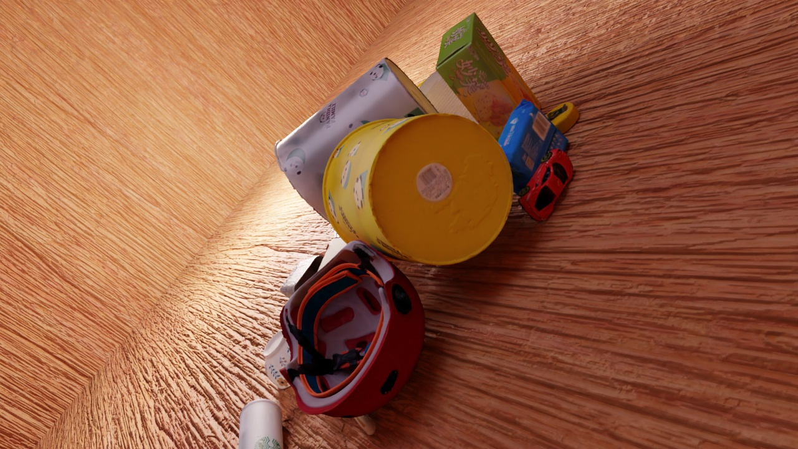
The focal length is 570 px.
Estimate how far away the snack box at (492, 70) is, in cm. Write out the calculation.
Endpoints: (445, 32), (508, 118)
Real size: about 17.4 cm
Size in the image = sqrt((508 - 445)^2 + (118 - 32)^2) = 107 px
Depth = focal length * real size / size in the image = 570 * 17.4 / 107 = 92.7 cm
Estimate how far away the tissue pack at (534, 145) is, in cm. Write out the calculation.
Endpoints: (513, 188), (567, 139)
Real size: about 10.6 cm
Size in the image = sqrt((567 - 513)^2 + (188 - 139)^2) = 73 px
Depth = focal length * real size / size in the image = 570 * 10.6 / 73 = 82.8 cm
